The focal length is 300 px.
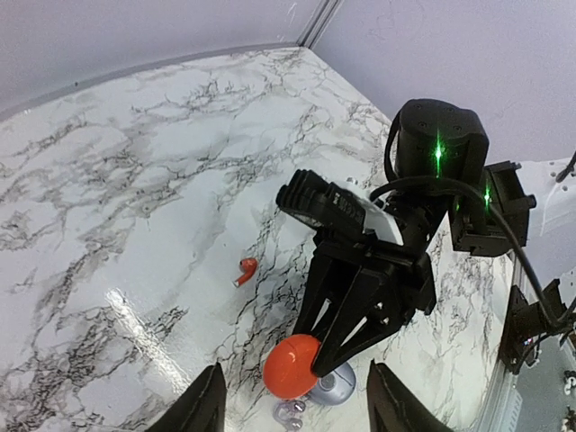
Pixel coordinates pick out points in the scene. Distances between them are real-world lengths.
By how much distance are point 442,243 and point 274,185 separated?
0.987 feet

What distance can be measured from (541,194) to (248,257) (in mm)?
287

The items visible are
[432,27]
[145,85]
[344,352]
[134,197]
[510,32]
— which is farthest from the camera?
[432,27]

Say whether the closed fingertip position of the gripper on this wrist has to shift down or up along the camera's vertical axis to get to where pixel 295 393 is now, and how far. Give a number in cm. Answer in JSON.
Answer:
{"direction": "down", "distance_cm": 6.0}

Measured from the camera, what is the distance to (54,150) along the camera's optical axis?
26.0 cm

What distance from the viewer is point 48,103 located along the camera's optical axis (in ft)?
0.923

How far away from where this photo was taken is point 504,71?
0.449 m

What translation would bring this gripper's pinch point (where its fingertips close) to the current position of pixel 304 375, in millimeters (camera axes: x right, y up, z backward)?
(6, -46, -87)

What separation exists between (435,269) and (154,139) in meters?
0.429

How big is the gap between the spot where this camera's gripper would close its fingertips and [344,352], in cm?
11.0

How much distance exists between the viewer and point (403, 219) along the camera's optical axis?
22.7 cm

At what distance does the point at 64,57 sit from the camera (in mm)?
281

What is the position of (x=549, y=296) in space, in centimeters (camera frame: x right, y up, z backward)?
(43.6, -12.7, -38.0)

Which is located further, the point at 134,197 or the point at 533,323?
the point at 533,323

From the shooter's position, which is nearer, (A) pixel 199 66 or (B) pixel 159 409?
(B) pixel 159 409

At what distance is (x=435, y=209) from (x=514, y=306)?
17.09 inches

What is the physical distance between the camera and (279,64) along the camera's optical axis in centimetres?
53.8

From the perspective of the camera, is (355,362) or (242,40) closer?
(355,362)

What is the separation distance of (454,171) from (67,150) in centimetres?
38.0

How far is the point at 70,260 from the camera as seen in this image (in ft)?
0.728

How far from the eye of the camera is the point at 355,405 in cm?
26.7

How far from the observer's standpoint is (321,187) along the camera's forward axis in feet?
0.519

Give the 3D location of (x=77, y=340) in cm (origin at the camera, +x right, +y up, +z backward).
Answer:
(-17.8, -9.8, -19.4)

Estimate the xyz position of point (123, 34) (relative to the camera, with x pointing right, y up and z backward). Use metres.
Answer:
(-0.242, 0.267, -0.330)

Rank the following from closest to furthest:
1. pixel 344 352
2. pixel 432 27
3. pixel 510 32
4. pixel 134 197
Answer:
pixel 344 352
pixel 134 197
pixel 510 32
pixel 432 27

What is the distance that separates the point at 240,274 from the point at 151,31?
1.256ft

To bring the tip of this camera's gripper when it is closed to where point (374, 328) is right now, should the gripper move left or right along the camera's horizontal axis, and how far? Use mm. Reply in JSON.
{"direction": "right", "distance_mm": 58}
